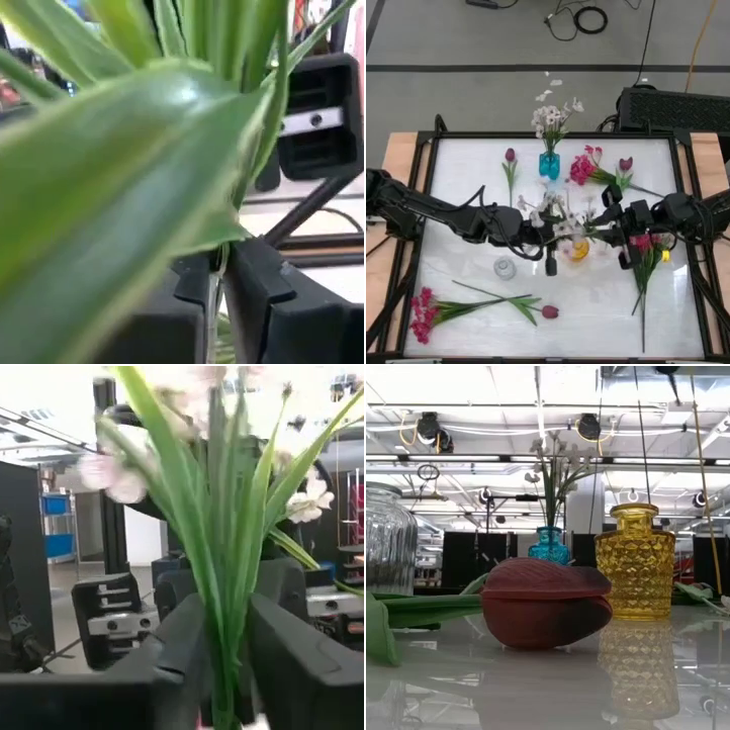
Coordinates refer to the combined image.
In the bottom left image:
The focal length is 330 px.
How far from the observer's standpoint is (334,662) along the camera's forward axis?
0.202 feet

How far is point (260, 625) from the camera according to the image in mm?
88

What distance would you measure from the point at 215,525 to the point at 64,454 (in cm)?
470.7

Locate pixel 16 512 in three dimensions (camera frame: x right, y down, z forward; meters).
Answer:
(-1.306, -0.284, 2.632)

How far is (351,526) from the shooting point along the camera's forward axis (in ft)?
12.367

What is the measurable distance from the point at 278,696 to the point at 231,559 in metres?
0.043

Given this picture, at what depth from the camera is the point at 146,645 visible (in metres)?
0.069

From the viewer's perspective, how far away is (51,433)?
158.45 inches

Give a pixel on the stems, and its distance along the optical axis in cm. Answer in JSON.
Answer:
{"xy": [223, 639], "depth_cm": 10.2}

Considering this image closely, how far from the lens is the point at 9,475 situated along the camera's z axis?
2.567m

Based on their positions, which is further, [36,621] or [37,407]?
[37,407]

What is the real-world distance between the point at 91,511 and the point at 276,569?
16.292 feet

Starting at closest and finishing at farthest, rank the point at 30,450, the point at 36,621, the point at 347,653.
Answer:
1. the point at 347,653
2. the point at 36,621
3. the point at 30,450

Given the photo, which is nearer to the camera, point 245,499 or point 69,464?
point 245,499

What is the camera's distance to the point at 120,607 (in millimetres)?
201

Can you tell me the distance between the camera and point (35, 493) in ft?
9.410

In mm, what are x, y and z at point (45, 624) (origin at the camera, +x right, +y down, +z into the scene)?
(-1223, 684, 2962)

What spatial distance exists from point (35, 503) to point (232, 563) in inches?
120.73
